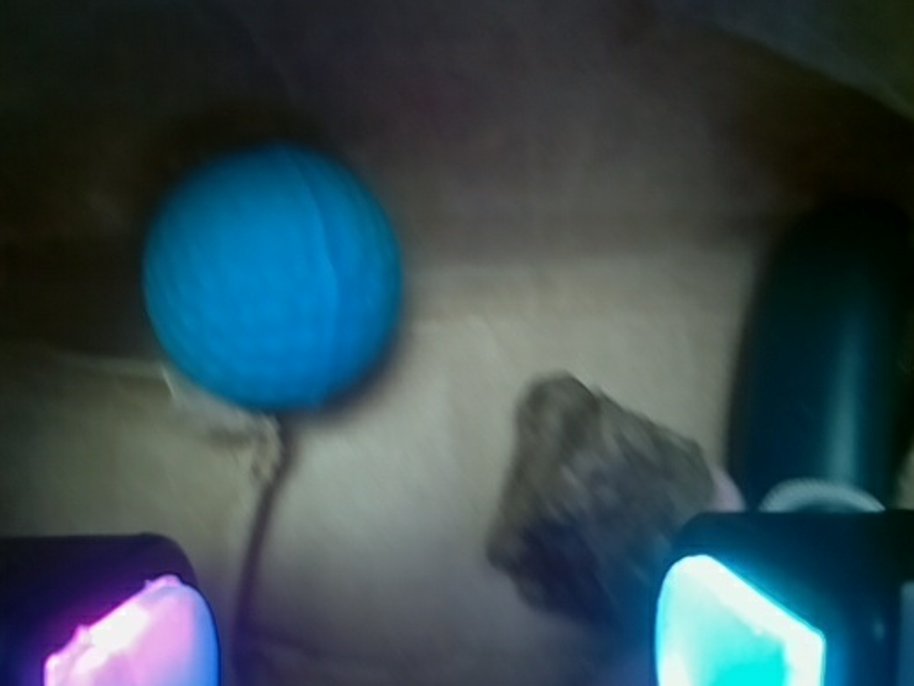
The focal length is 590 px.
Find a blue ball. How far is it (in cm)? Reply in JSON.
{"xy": [273, 278], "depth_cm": 8.4}
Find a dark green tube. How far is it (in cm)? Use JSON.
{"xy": [826, 352], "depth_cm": 9.4}
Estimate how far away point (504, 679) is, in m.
0.101
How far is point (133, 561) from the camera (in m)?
0.063
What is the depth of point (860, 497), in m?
0.085
